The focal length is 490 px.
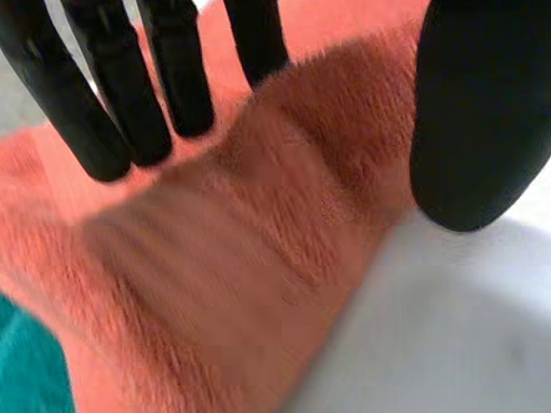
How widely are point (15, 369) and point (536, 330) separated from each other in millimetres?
139

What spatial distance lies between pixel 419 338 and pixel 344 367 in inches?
0.72

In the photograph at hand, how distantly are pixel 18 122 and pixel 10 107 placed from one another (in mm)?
19

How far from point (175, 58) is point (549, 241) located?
0.099 meters

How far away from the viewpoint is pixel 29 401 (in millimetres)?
141

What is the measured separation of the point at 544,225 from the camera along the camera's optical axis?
0.376 ft

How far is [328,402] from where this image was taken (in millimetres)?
111

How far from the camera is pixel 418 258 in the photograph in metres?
0.124

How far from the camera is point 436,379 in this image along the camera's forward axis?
10.3cm

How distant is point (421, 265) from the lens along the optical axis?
12.2cm

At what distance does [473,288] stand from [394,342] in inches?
0.83

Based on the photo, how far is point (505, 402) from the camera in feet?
0.312

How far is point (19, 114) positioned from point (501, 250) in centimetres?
58.8

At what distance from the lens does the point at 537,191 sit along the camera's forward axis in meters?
0.121

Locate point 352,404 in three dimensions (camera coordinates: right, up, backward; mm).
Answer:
(17, -43, -108)

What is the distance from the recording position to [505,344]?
101mm

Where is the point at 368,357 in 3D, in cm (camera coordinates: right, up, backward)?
(2.1, -3.4, -11.3)

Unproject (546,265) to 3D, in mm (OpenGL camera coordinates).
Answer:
(58, -13, -108)
